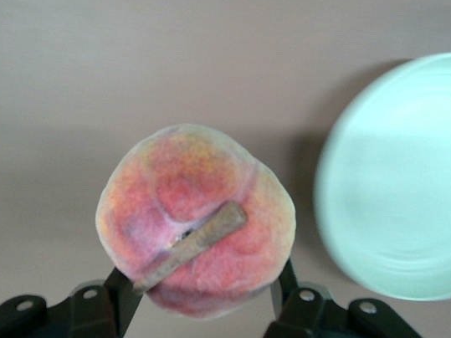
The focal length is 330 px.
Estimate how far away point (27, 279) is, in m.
0.29
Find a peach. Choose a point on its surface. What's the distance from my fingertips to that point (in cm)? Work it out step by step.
Where the fingertips would meet: at (210, 263), depth ≈ 16.4 cm
Peach: at (187, 169), depth ≈ 10.9 cm
Forward = object depth - fingertip depth = 10.9 - 16.4 = -5.5 cm
Right of the fingertips ≈ -0.4 cm
Down from the fingertips ≈ -5.2 cm
Distance = √(forward² + right² + down²) = √((-5.5)² + (-0.4)² + (-5.2)²) = 7.6 cm
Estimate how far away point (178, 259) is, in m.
0.11
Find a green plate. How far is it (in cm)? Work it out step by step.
Pixel: (405, 193)
Opposite edges: (405, 64), (405, 298)
Size in the image = 298 - 64 = 234 px
Actual size ≈ 21.6 cm
Depth = focal length · actual size / size in the image = 330 · 21.6 / 234 = 30.5 cm
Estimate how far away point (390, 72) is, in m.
0.28
